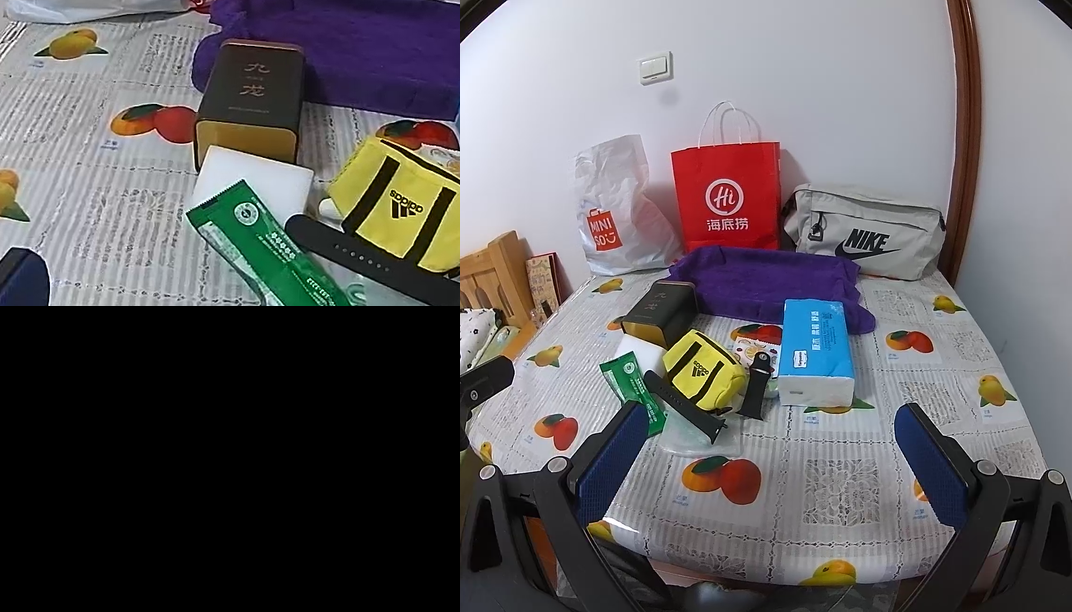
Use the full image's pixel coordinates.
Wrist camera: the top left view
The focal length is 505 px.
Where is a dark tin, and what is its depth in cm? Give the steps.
Position in the image: (253, 106)
Edges: (200, 103), (300, 114)
Size in pixels = sqrt((300 - 200)^2 + (114 - 103)^2) = 101 px
True size: about 7.8 cm
Distance from the camera = focal length * true size / size in pixels = 505 * 7.8 / 101 = 39.0 cm
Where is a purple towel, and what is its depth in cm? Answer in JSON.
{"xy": [368, 45], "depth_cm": 58.8}
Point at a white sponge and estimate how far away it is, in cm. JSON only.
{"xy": [256, 177], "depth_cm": 35.7}
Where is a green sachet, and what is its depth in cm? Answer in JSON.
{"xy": [274, 282], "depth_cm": 31.2}
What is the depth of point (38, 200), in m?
0.376
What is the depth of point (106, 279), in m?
0.323
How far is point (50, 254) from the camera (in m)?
0.334
